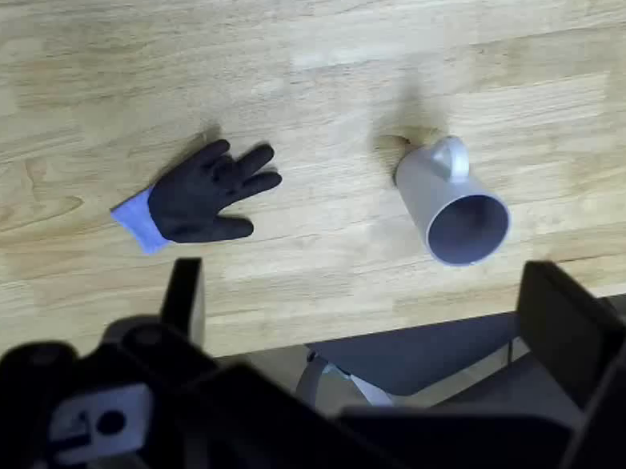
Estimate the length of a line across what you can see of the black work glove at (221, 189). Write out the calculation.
Real size ≈ 14.6 cm
Edge pixels: (148, 198), (278, 183)
Size in the image = √((278 - 148)² + (198 - 183)²) = 131 px
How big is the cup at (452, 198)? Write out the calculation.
Real size ≈ 12.8 cm
Edge pixels: (427, 148), (482, 258)
Size in the image = √((482 - 427)² + (258 - 148)²) = 123 px
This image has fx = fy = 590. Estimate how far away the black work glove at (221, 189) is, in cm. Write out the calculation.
Depth = focal length × real size / size in the image = 590 × 14.6 / 131 = 65.8 cm
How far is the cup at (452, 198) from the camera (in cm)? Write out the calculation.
Depth = focal length × real size / size in the image = 590 × 12.8 / 123 = 61.4 cm
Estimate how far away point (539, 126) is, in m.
0.661
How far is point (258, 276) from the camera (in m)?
0.733
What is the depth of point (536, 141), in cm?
67.0
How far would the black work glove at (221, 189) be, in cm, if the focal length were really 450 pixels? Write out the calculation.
Depth = focal length × real size / size in the image = 450 × 14.6 / 131 = 50.2 cm
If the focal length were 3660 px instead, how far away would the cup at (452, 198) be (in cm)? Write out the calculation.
Depth = focal length × real size / size in the image = 3660 × 12.8 / 123 = 380.9 cm
